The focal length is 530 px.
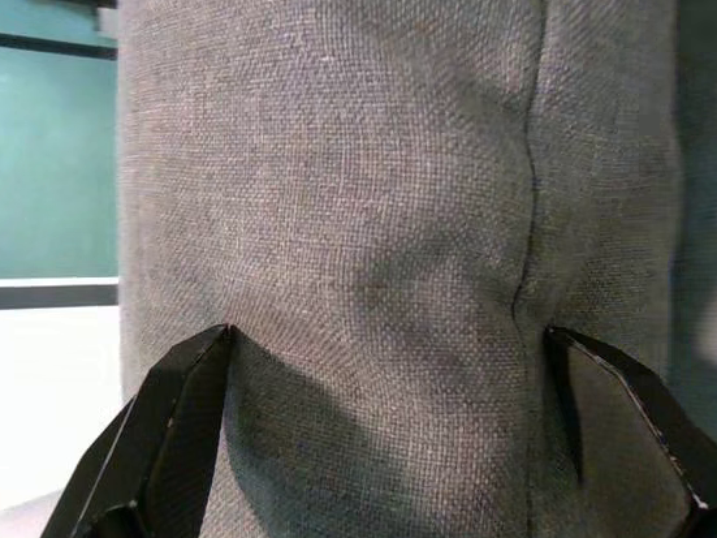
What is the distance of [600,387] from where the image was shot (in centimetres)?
8.7

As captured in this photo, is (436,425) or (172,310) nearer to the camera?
(436,425)

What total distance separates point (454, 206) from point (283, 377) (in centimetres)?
4.4

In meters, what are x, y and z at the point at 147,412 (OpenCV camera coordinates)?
(-0.031, 0.021, 0.076)

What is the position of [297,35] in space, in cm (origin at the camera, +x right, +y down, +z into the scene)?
(-1.0, -3.9, 8.9)

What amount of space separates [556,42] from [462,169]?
29 mm

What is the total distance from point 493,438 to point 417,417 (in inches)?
0.52

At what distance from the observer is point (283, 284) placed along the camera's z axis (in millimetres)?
95

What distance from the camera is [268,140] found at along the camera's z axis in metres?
0.094

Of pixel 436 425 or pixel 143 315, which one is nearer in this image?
pixel 436 425

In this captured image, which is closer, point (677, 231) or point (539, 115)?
point (539, 115)

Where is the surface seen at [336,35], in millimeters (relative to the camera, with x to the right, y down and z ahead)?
(-4, -38, 86)

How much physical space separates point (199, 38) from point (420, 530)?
9.9 cm

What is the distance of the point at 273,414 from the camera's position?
98mm

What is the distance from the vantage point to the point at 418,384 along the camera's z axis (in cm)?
8.7

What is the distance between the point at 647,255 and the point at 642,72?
37mm

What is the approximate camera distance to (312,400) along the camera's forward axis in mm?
94

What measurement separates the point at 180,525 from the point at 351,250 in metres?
0.049

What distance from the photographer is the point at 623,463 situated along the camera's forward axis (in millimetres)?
82

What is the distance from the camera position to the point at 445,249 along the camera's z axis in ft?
0.279

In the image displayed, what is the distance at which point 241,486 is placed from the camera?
0.333ft
